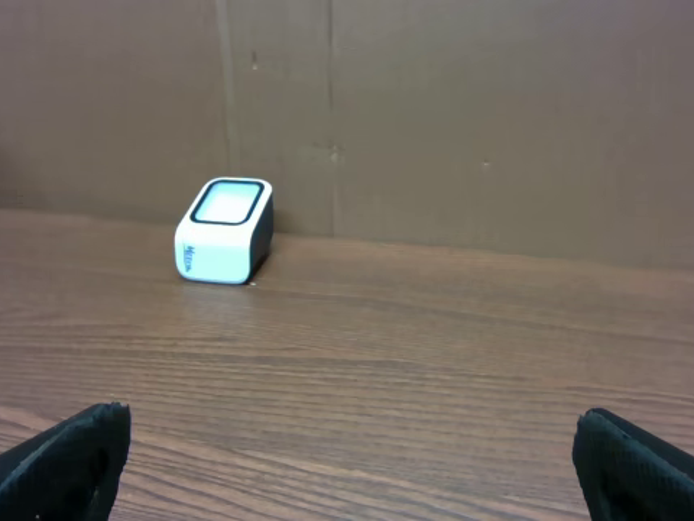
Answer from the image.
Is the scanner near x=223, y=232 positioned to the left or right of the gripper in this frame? Left
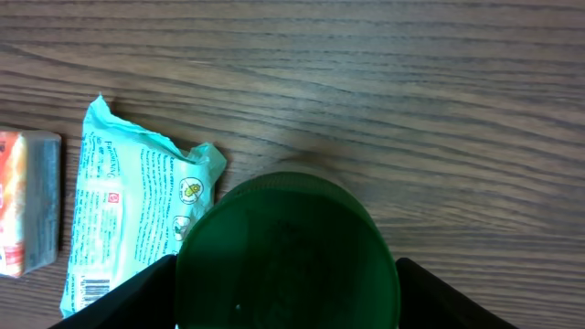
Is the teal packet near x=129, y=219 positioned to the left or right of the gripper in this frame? Left
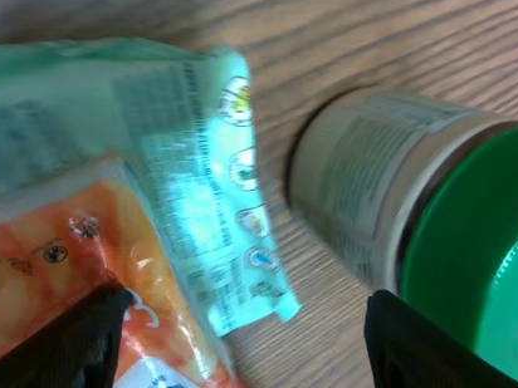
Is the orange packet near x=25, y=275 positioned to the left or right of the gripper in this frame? Left
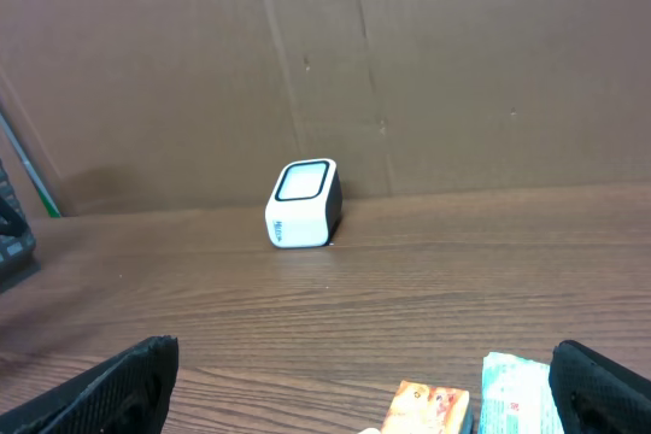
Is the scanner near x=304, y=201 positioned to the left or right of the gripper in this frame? Left
